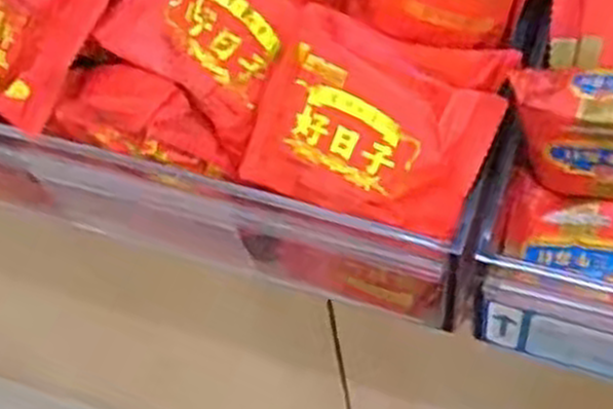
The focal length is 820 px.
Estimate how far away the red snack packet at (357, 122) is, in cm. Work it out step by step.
Opposite edges: (263, 85), (483, 164)
Real size: about 8.1 cm
Size in pixels = sqrt((483 - 263)^2 + (164 - 85)^2) = 234 px
Distance from the camera = focal length * real size / size in pixels = 820 * 8.1 / 234 = 28.4 cm
